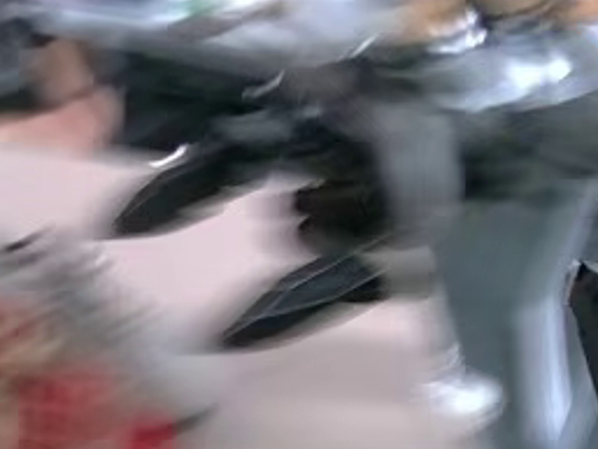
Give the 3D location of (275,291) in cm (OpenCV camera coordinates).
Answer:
(-0.9, 2.5, 35.0)

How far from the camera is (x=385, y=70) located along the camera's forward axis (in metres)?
0.354

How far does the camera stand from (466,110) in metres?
0.365

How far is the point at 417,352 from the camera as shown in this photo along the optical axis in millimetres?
564

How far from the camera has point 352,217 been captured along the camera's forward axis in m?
0.346

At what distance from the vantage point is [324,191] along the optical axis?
36.2 centimetres

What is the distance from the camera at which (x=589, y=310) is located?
0.106 m

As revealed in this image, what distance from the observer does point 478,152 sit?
37.3 centimetres

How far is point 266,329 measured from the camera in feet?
1.139

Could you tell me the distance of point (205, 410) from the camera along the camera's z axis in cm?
47.0

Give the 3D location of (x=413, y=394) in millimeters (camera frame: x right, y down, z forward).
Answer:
(62, 94, 524)

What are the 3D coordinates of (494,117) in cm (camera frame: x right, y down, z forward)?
(7.5, -4.1, 37.3)
